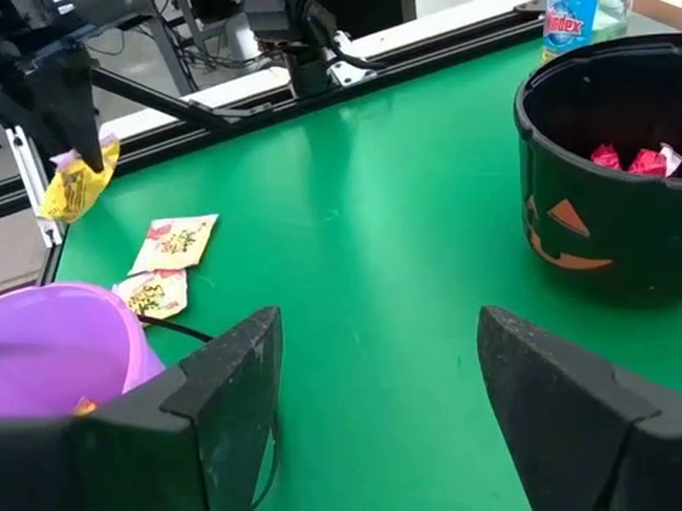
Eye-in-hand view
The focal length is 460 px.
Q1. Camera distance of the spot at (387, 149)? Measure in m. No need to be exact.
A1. Approx. 0.54 meters.

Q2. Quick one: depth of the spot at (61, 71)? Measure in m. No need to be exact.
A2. Approx. 0.29 meters.

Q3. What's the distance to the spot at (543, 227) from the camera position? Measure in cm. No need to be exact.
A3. Approx. 33 centimeters.

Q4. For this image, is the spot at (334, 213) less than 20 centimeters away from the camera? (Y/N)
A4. N.

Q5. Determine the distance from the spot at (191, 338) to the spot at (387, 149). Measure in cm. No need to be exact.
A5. Approx. 30 centimeters.

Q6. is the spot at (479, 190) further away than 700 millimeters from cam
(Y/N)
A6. N.

